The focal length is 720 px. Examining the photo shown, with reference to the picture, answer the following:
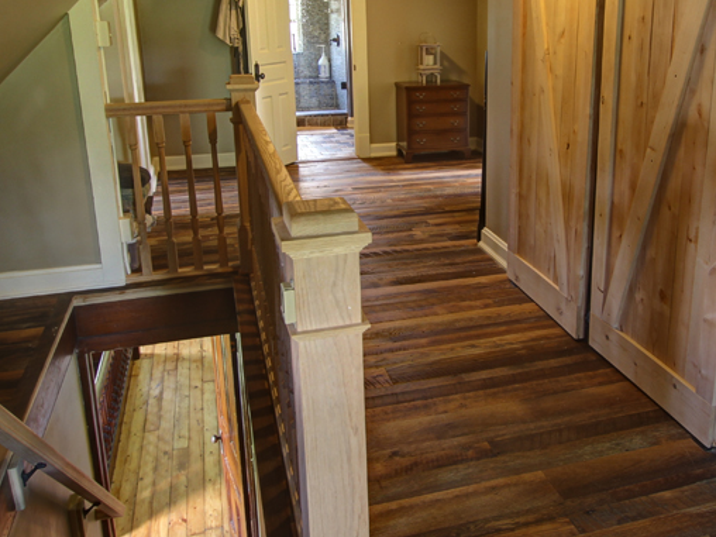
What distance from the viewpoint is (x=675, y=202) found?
2345 mm

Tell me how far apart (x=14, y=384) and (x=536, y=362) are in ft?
6.96

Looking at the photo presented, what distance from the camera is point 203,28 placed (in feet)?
20.4

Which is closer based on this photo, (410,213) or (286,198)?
(286,198)

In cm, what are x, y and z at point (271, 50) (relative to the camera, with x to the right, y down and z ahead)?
(-73, -189, 607)

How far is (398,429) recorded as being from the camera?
8.56ft

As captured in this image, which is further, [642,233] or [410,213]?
[410,213]

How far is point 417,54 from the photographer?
667 cm

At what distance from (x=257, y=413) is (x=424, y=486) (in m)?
0.75

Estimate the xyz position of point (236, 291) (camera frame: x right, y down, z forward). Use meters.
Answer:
(-0.60, 0.10, 3.73)

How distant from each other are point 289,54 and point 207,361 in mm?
3027

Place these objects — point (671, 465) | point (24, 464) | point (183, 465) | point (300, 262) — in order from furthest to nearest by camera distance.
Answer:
1. point (183, 465)
2. point (24, 464)
3. point (671, 465)
4. point (300, 262)

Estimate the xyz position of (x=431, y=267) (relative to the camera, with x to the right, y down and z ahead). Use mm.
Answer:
(433, -20, 4076)

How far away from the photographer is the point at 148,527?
5.69 meters

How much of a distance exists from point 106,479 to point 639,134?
367 centimetres

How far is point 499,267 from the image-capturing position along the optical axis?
399 cm

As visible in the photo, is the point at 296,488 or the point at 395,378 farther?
the point at 395,378

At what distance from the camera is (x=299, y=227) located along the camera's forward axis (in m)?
1.31

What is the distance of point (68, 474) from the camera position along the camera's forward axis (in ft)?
8.70

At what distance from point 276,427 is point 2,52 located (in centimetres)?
185

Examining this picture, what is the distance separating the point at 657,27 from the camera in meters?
2.29

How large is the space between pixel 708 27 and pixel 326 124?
7.75m

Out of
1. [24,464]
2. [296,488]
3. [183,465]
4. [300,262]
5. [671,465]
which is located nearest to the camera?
[300,262]
